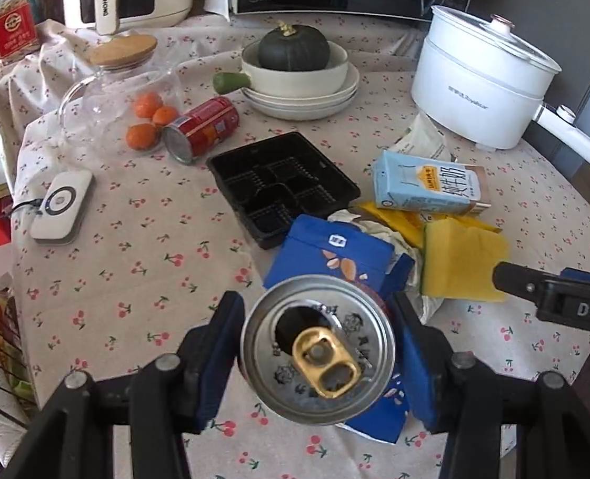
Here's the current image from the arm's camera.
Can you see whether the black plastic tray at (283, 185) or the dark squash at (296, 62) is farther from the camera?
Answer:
The dark squash.
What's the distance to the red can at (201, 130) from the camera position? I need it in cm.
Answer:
Around 33.2 centimeters.
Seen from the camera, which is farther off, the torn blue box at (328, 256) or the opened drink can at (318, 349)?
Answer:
The torn blue box.
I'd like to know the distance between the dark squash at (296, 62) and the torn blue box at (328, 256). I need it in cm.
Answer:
Around 27.3 centimeters.
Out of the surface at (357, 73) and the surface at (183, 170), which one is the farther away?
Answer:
The surface at (357, 73).
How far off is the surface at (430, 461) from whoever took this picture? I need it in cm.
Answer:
Around 18.6 centimeters.
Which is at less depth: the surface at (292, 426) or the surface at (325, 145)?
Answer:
The surface at (292, 426).
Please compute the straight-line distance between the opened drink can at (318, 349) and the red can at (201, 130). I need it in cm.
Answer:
Around 30.2 centimeters.
